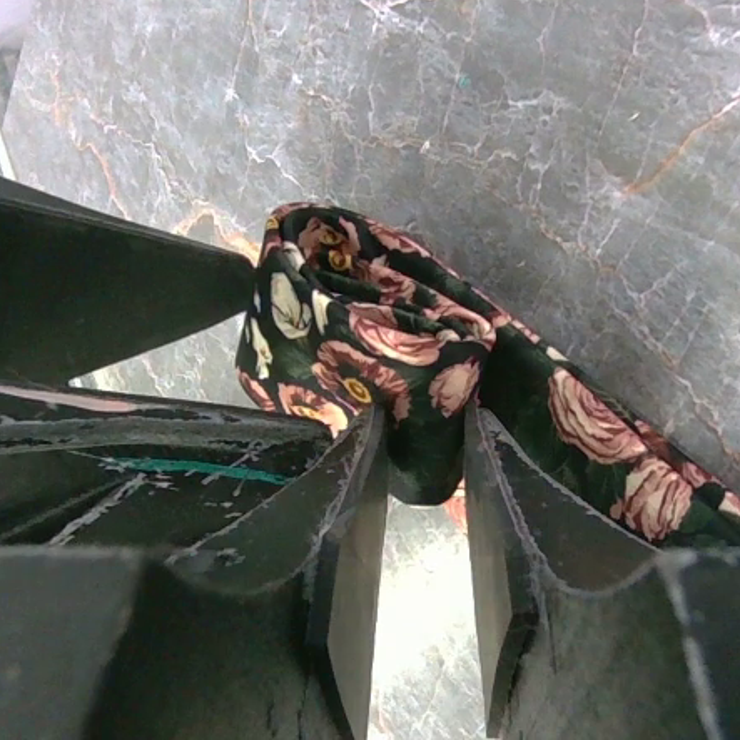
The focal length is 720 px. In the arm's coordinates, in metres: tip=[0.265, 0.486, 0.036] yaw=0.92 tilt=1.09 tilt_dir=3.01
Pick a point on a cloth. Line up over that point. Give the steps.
Cloth: pixel (375, 329)
Going straight down, the gripper lands at: (424, 422)
Offset right in the image ≈ 0.000 m
Offset up in the image ≈ 0.019 m
Image right, in the arm's axes = (cos(yaw), sin(yaw)) = (cos(0.92), sin(0.92)) = (0.606, 0.796)
Image up, in the arm's axes = (-sin(yaw), cos(yaw)) = (-0.796, 0.606)
Move = offset right · image right + offset up · image up = 0.000 · (0.606, 0.796) + 0.019 · (-0.796, 0.606) = (-0.015, 0.012) m
Goal = tip + move = (0.265, 0.486) + (-0.015, 0.012) = (0.250, 0.498) m
Length of the move = √((-0.015)² + 0.012²) = 0.019 m
Lined up already (within 0.02 m)? 0.019 < 0.02, so yes
